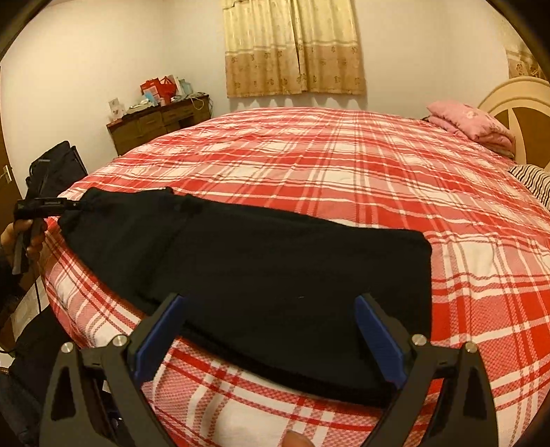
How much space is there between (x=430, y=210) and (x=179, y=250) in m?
0.301

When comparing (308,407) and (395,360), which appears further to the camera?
(308,407)

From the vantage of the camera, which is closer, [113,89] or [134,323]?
[134,323]

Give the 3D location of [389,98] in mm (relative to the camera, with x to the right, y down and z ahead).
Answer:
(1180, -1297, 1699)

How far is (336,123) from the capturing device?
0.734m

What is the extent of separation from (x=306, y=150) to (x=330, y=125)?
0.319 m

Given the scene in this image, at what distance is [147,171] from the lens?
0.460 metres

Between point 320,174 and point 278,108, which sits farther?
point 278,108

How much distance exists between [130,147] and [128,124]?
0.251 meters

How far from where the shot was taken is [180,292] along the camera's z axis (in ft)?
0.525

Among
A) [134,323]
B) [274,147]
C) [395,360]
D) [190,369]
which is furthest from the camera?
[274,147]

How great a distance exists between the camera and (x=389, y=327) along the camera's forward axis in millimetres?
77

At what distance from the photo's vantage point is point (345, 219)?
0.223 metres

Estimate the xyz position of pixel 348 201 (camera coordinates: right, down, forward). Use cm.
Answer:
(8.9, -2.7, 25.0)

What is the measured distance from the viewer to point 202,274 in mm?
170

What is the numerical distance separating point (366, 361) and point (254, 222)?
15.4 cm

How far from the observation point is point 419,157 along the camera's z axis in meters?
0.410

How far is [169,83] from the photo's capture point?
2011mm

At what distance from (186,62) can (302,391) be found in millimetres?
3267

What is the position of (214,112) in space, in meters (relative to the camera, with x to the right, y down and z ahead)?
(-0.784, -1.478, 2.473)

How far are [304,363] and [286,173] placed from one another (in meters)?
0.291

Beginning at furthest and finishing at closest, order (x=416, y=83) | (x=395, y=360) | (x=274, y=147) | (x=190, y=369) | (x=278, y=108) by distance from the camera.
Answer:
1. (x=416, y=83)
2. (x=278, y=108)
3. (x=274, y=147)
4. (x=190, y=369)
5. (x=395, y=360)

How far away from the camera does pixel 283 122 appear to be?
787 millimetres
